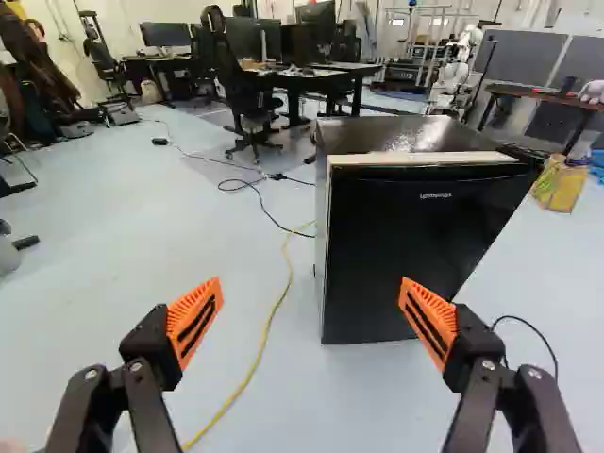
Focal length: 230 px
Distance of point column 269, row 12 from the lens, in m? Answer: 4.8
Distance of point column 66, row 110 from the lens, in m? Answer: 3.2
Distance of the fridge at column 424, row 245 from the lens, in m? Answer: 0.6
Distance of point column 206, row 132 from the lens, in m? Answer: 3.3
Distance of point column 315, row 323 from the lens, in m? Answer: 1.0
